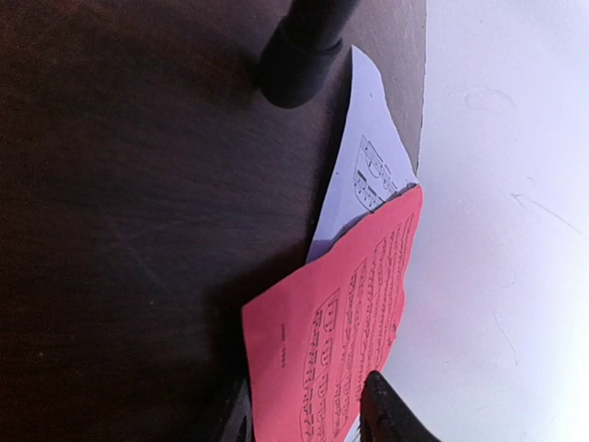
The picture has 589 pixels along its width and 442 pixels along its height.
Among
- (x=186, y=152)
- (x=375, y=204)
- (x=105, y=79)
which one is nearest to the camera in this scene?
(x=105, y=79)

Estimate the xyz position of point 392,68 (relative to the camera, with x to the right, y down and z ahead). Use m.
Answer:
(0.068, -0.109, 0.202)

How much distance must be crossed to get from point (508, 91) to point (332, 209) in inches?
15.44

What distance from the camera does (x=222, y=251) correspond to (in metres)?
0.080

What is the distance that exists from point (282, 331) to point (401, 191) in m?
0.194

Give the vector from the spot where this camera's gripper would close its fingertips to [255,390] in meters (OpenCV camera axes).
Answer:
(-0.016, 0.003, 0.001)

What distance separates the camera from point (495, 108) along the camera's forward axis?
35.2cm

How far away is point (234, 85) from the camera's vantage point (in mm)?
74

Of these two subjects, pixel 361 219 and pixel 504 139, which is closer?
pixel 361 219

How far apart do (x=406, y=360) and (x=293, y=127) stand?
37.2 cm

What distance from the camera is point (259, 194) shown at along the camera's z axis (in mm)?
91

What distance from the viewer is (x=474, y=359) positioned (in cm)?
33.0

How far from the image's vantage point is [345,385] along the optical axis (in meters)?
0.201

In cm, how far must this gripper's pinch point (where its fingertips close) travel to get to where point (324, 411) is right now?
9.9

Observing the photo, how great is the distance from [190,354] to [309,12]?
0.280 feet

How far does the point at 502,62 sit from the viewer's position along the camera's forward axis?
351 mm

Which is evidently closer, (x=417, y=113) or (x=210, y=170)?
(x=210, y=170)

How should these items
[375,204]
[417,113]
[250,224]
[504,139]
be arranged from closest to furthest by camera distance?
[250,224] < [375,204] < [417,113] < [504,139]

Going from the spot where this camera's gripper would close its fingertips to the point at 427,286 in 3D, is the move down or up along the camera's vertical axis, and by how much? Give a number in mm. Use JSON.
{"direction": "down", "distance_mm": 31}

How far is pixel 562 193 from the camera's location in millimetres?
302

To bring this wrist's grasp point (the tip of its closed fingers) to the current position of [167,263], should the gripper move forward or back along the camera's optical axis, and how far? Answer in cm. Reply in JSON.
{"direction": "back", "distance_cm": 2.7}

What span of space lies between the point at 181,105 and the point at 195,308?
0.160ft

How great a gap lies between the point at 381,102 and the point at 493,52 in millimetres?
353

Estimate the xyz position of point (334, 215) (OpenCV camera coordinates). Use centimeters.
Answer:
(1.5, -0.2, 13.5)

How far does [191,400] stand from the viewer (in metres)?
0.075

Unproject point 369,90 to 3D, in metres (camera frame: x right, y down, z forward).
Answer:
(0.037, -0.068, 0.153)
